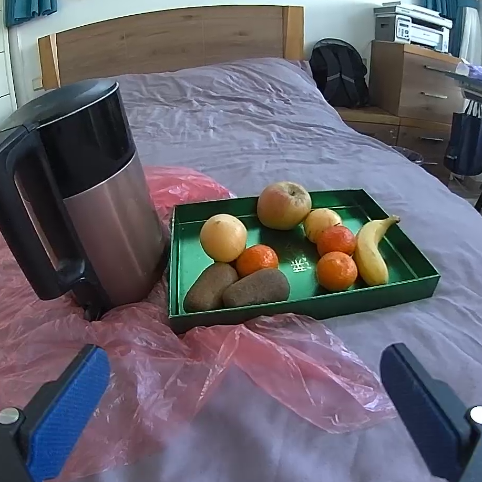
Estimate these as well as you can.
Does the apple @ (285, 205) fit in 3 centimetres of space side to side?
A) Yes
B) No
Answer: B
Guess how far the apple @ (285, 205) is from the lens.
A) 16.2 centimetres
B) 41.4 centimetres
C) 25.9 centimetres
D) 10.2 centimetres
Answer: B
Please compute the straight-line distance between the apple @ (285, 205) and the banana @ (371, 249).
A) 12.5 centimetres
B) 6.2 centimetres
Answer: A
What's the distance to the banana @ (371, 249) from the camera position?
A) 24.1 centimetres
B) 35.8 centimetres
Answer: B
